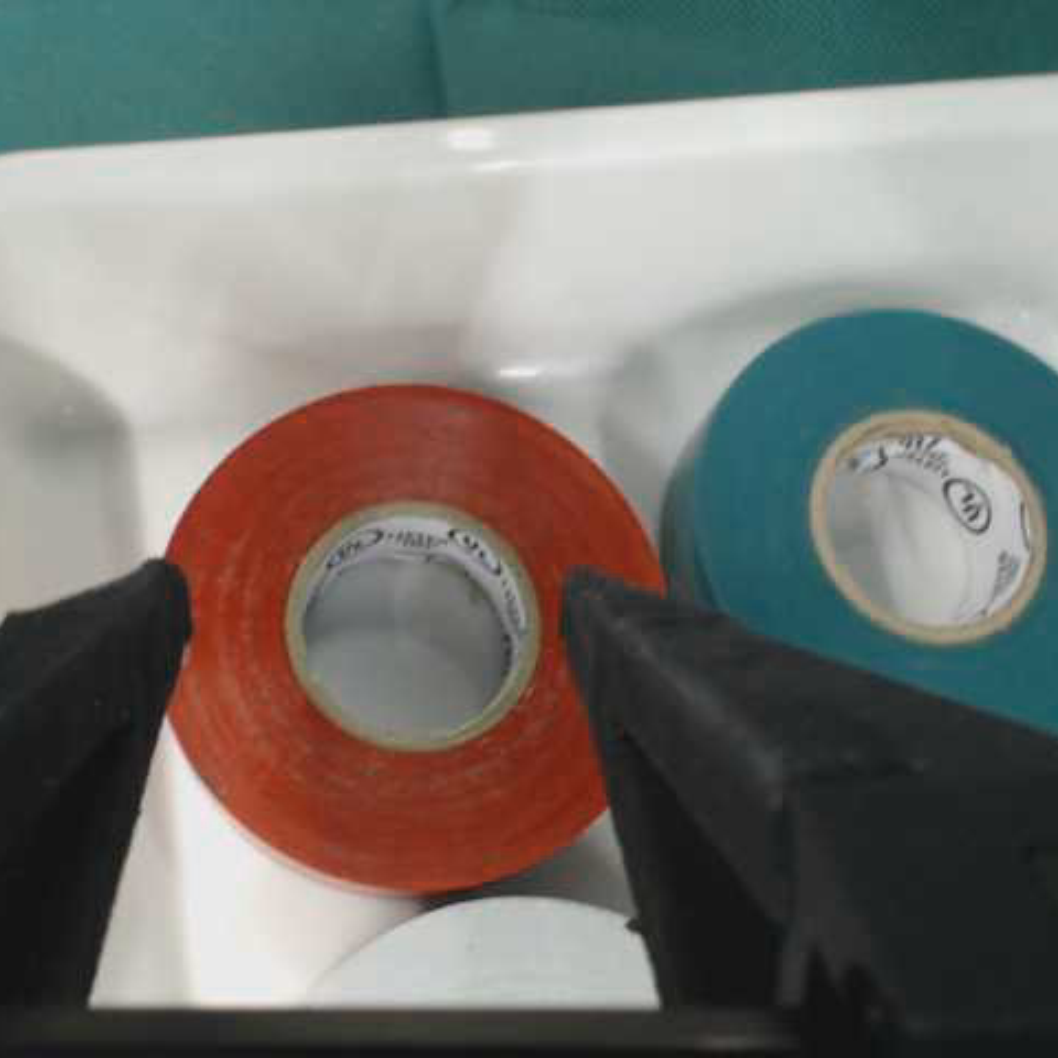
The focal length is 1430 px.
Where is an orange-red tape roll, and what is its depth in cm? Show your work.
Position in the image: (408, 627)
Opposite edges: (333, 876), (461, 392)
Size in the image = √((461 - 333)² + (876 - 392)²) = 501 px
Actual size ≈ 7.2 cm
Distance = focal length · actual size / size in the image = 1430 · 7.2 / 501 = 20.6 cm
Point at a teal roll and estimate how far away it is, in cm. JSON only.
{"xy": [898, 519], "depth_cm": 23.3}
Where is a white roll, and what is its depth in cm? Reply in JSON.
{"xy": [479, 962], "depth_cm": 18.8}
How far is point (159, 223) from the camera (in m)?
0.200
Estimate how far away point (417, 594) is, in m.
0.222
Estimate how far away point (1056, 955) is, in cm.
7.9
